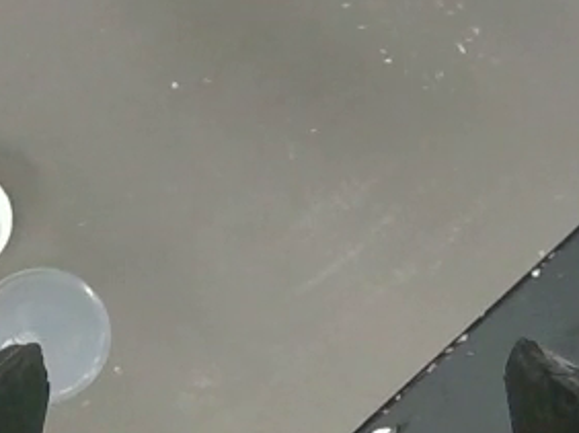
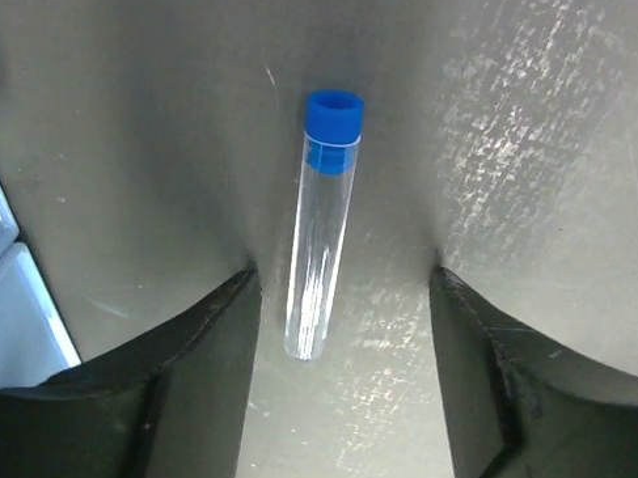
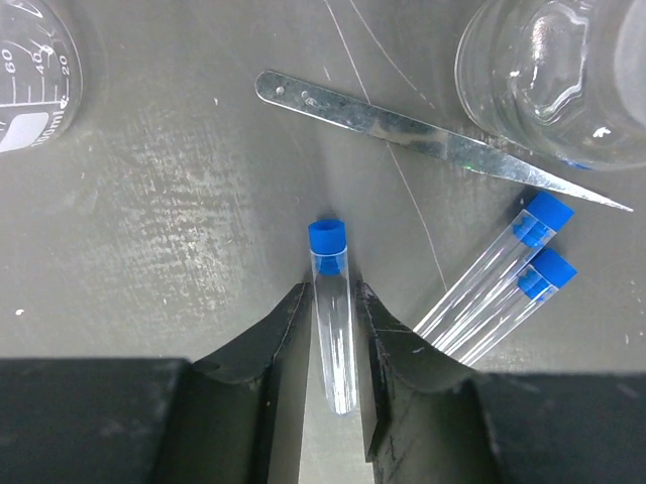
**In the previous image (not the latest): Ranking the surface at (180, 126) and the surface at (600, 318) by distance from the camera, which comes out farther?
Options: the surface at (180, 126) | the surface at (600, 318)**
the surface at (600, 318)

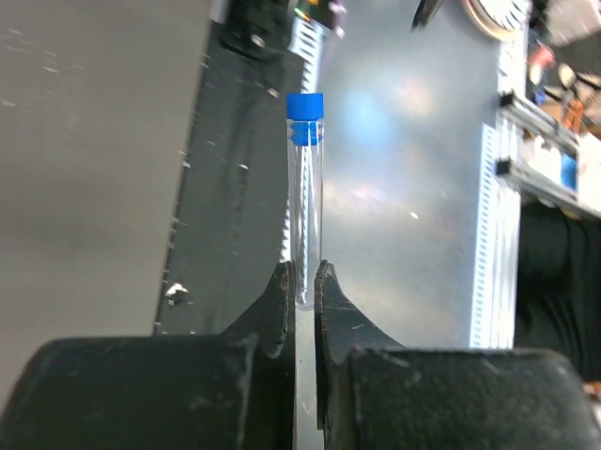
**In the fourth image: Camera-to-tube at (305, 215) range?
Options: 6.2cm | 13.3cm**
13.3cm

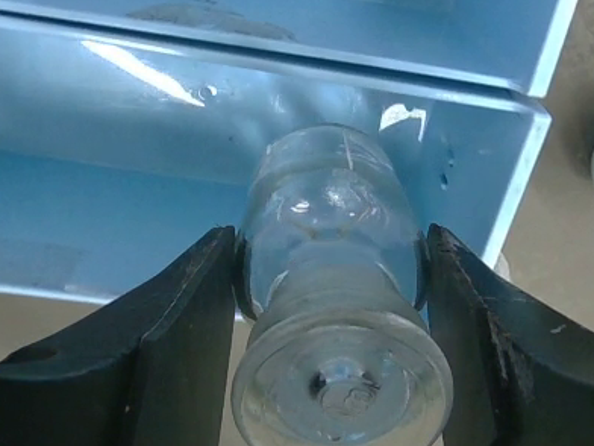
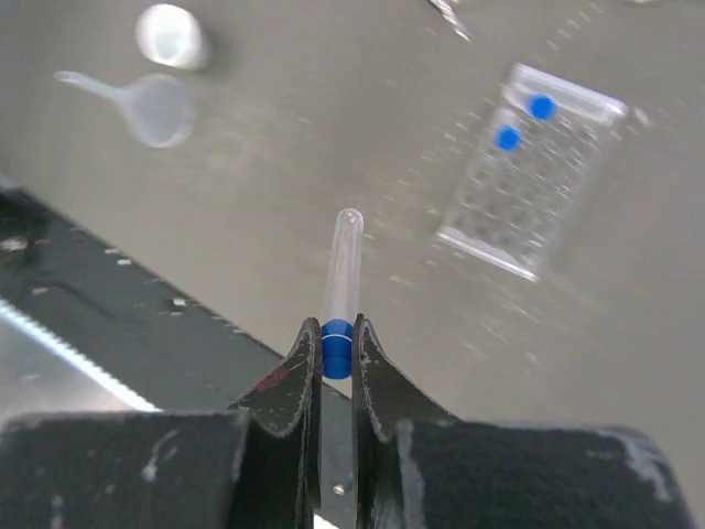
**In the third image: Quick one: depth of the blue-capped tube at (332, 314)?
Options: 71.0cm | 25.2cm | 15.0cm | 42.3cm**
15.0cm

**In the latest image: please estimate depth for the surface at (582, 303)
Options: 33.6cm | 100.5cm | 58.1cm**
33.6cm

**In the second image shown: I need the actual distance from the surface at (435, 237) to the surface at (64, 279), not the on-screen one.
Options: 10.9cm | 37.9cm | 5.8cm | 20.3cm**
10.9cm

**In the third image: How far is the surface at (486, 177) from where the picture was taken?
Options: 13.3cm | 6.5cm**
13.3cm

